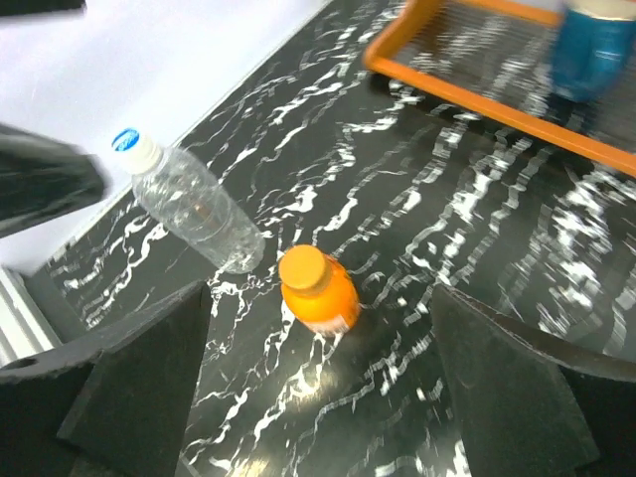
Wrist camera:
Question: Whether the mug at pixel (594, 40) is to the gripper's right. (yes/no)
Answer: yes

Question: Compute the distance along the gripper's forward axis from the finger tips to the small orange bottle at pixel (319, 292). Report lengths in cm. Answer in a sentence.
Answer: For the fingertips to be even with the small orange bottle at pixel (319, 292), the arm must advance 9.3 centimetres.

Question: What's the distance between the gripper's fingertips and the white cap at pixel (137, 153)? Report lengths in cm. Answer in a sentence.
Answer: From the end effector fingertips to the white cap at pixel (137, 153) it is 21.0 centimetres.

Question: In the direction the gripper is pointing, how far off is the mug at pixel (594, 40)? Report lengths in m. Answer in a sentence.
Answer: To be level with the mug at pixel (594, 40), the gripper must still advance 0.288 metres.

